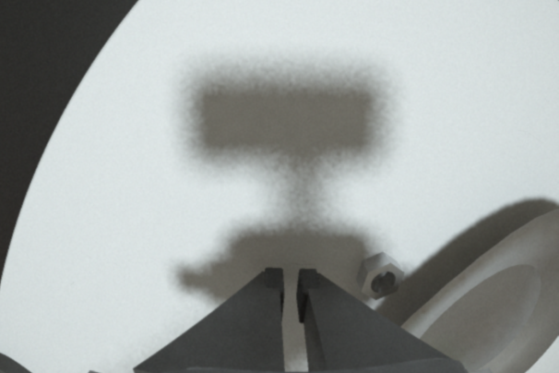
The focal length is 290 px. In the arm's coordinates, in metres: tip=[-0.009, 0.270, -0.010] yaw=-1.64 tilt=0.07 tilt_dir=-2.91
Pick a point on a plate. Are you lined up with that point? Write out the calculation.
Plate: at (499, 305)
Spot straight below the gripper: (288, 272)
Offset right in the image ≈ 0.126 m
Offset up in the image ≈ -0.032 m
Image right, in the arm's axes = (cos(yaw), sin(yaw)) = (cos(-1.64), sin(-1.64)) = (-0.069, -0.998)
Image up, in the arm's axes = (-sin(yaw), cos(yaw)) = (0.998, -0.069)
Move = offset right * image right + offset up * image up = 0.126 * (-0.069, -0.998) + (-0.032) * (0.998, -0.069) = (-0.041, -0.124) m
Goal = tip + move = (-0.009, 0.270) + (-0.041, -0.124) = (-0.050, 0.146) m
Length of the move = sqrt((-0.041)^2 + (-0.124)^2) = 0.131 m
Lined up (within 0.02 m)? 0.131 >= 0.02, so no
